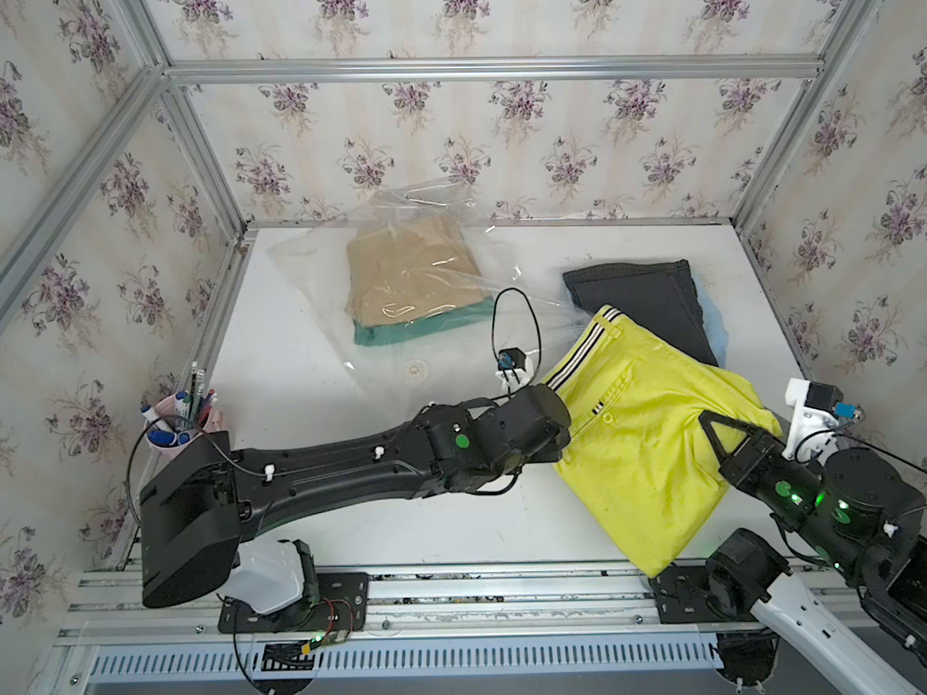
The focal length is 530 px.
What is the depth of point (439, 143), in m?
1.12
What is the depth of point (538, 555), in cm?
78.9
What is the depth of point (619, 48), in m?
0.97
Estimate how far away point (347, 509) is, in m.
0.50
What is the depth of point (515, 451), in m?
0.57
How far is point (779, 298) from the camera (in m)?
1.16
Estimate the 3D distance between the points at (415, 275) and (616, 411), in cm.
44.8
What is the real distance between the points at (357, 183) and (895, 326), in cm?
104.1
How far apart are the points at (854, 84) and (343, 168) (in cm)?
98.7
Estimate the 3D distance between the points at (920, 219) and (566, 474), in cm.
66.6
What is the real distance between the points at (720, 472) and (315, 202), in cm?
98.3
